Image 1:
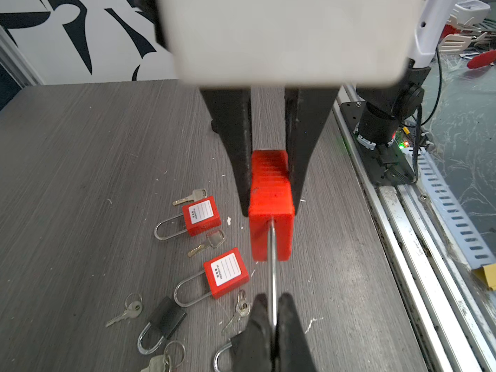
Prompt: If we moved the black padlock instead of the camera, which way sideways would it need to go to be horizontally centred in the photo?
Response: Right

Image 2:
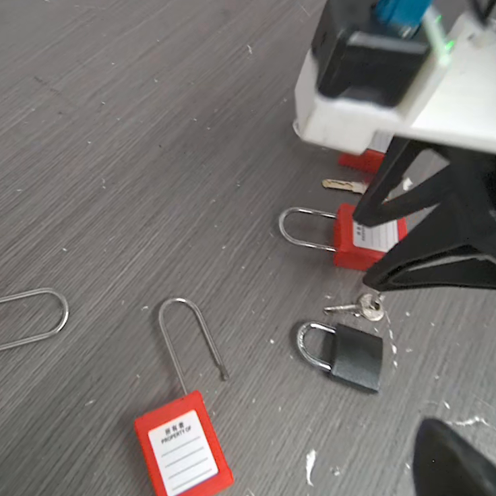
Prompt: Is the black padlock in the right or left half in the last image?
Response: Right

